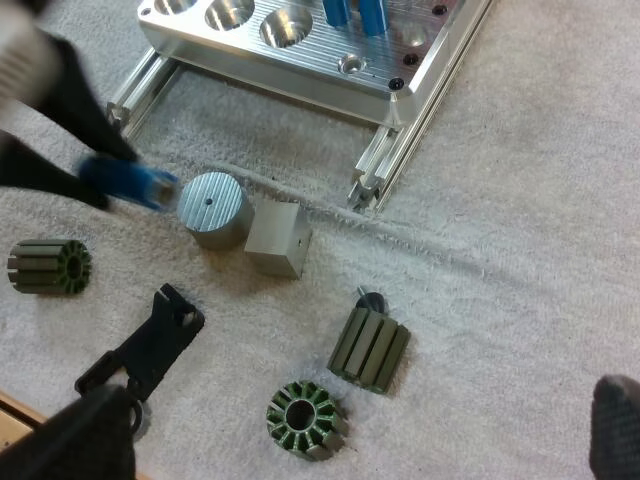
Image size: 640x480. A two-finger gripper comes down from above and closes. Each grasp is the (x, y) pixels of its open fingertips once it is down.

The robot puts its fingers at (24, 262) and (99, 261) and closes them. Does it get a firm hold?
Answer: Yes

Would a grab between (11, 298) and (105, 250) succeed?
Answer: Yes

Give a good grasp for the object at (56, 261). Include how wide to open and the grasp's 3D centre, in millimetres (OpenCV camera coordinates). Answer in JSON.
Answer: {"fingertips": [[45, 323], [76, 227]], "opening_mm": 78, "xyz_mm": [-197, 18, 456]}

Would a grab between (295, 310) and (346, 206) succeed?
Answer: No

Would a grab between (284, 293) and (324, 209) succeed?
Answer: Yes

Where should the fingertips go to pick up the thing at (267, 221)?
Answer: [[258, 299], [304, 195]]

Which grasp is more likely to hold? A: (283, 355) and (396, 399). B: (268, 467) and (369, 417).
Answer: B

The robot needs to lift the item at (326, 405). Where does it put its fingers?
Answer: [[281, 469], [343, 382]]

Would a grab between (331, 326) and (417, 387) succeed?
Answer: Yes

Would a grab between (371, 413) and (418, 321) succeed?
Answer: Yes

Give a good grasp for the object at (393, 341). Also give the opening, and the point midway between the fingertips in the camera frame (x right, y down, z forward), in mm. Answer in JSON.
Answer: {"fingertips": [[328, 337], [418, 374]], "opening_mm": 62, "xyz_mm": [28, 66, 382]}

